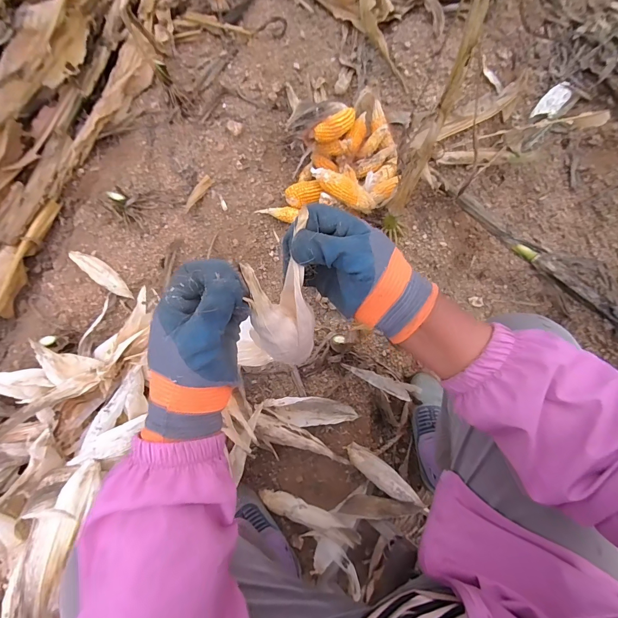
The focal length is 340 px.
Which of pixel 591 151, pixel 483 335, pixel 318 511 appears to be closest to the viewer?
pixel 483 335

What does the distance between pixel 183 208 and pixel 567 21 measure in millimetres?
1181

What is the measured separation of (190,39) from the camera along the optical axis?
0.904m

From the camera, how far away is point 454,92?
1.668 ft

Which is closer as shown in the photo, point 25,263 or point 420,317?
point 420,317

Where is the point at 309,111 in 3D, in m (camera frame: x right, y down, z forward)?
(0.002, -0.454, 0.770)

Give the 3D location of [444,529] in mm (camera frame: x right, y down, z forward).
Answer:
(151, 245, 372)

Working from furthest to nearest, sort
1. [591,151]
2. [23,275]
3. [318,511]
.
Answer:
[591,151]
[23,275]
[318,511]

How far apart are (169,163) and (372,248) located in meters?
0.735

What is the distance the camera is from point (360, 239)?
0.922ft

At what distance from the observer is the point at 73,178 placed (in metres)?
0.855

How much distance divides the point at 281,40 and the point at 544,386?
1.045 m

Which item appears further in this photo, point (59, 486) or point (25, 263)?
point (25, 263)

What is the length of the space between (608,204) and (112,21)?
1360 millimetres

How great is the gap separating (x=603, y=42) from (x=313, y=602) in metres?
1.417

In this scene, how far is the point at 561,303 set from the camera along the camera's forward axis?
28.62 inches

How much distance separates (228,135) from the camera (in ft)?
2.641

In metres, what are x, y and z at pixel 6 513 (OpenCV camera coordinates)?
(-0.460, 0.311, 0.509)

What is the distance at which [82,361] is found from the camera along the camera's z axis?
617 millimetres

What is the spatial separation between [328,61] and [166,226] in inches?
25.85

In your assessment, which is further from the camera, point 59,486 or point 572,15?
point 572,15

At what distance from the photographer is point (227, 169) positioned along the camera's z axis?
0.786 m

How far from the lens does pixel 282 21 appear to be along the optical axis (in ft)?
2.910
